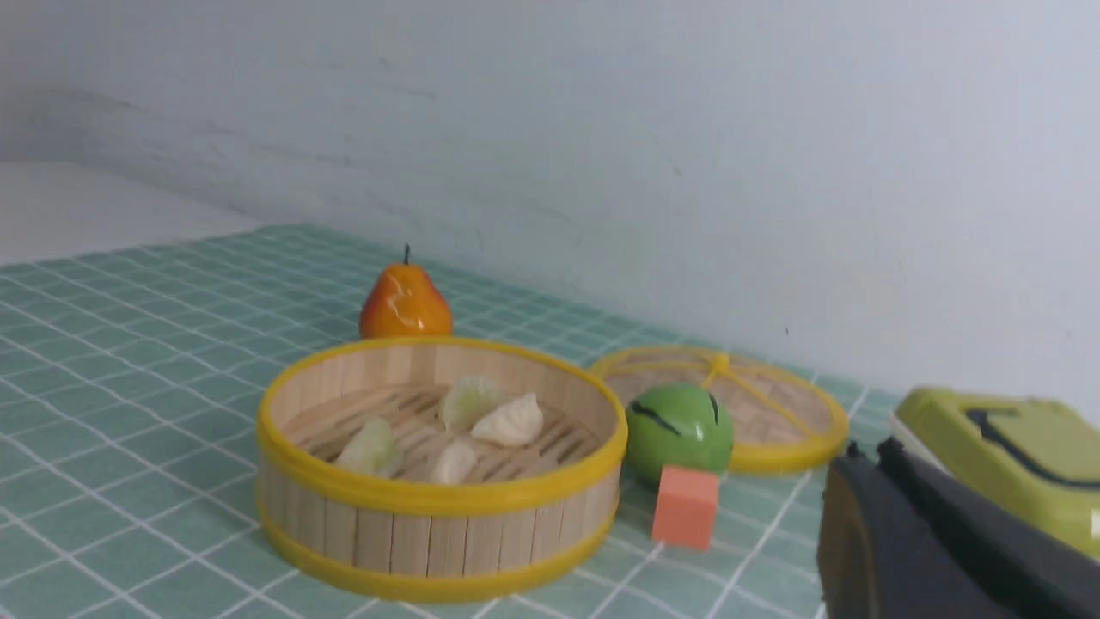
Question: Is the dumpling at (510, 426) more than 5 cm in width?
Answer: nope

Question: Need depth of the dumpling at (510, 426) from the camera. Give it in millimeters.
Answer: 518 mm

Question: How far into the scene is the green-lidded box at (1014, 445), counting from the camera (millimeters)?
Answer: 461 mm

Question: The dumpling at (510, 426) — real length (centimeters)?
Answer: 4.5 cm

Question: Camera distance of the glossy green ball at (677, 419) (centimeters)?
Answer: 51.8 cm

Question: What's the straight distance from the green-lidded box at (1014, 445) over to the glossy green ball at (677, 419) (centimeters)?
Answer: 19.8 cm

